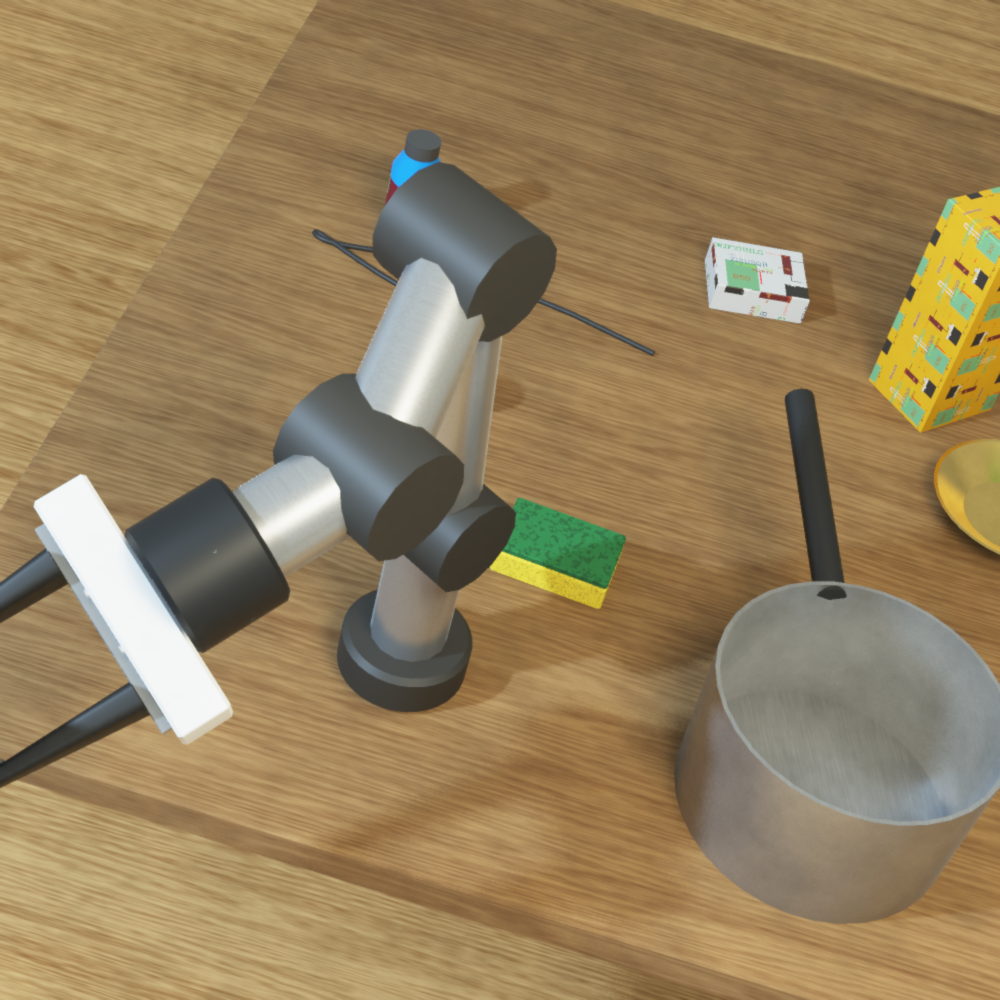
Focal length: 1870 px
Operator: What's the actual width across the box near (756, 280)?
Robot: 0.09 m or so.
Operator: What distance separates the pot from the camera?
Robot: The pot sits about 1.33 m away.
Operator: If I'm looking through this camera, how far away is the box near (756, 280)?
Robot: Looks like 1.66 m.
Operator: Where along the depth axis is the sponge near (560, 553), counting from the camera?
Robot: I'd say 1.37 m.
